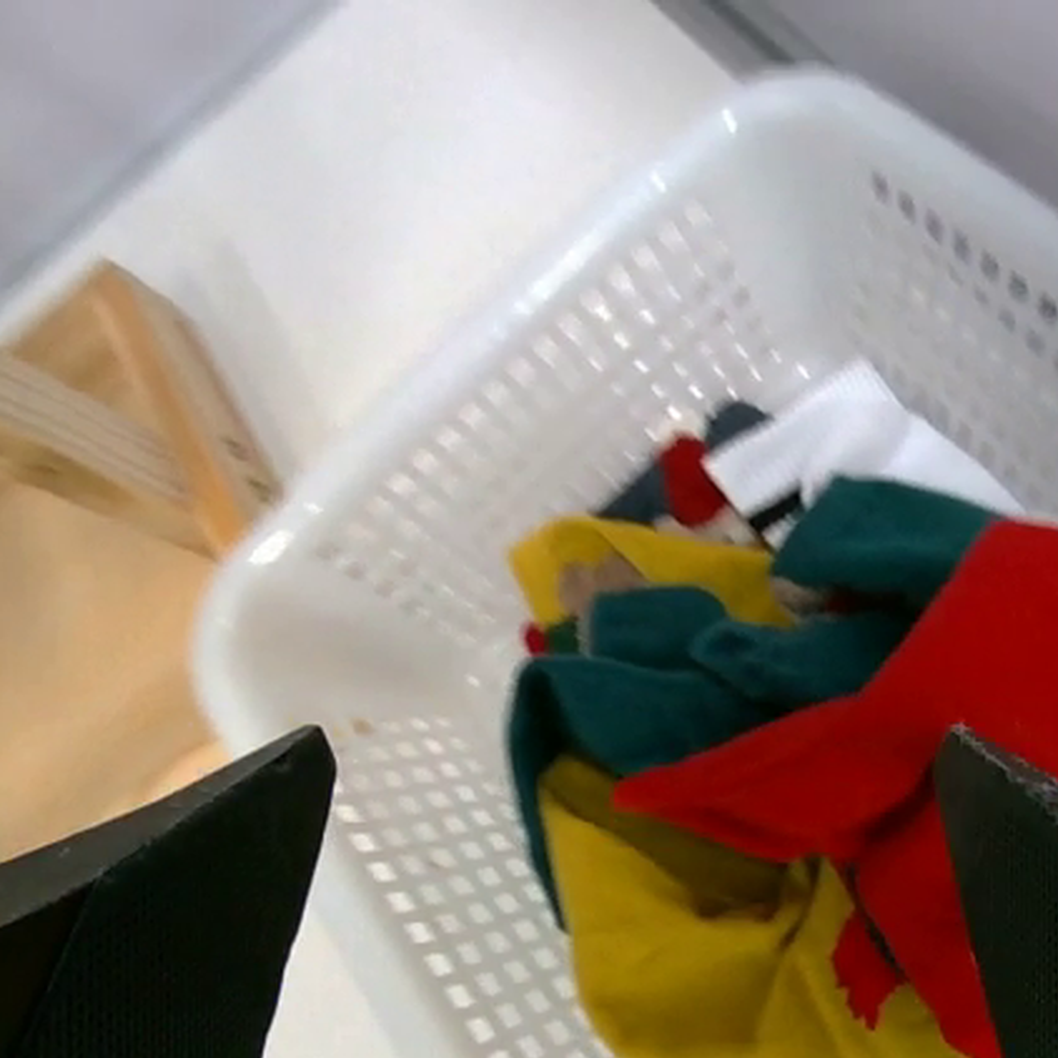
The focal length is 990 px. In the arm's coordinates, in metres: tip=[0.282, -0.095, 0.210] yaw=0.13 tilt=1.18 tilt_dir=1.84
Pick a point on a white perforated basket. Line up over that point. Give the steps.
White perforated basket: pixel (1056, 274)
Where the gripper would land: (723, 786)
Gap right in the picture ~ 0.082 m
Gap up in the picture ~ 0.133 m
Picture right, in the arm's axes = (cos(yaw), sin(yaw)) = (cos(0.13), sin(0.13)) = (0.992, 0.130)
Picture up, in the arm's axes = (-sin(yaw), cos(yaw)) = (-0.130, 0.992)
Move = gap right * picture right + gap up * picture up = 0.082 * (0.992, 0.130) + 0.133 * (-0.130, 0.992) = (0.064, 0.143) m
Goal = tip + move = (0.282, -0.095) + (0.064, 0.143) = (0.346, 0.048) m
Length of the move = sqrt(0.064**2 + 0.143**2) = 0.157 m
Lined up already (within 0.02 m)? 0.157 >= 0.02, so no
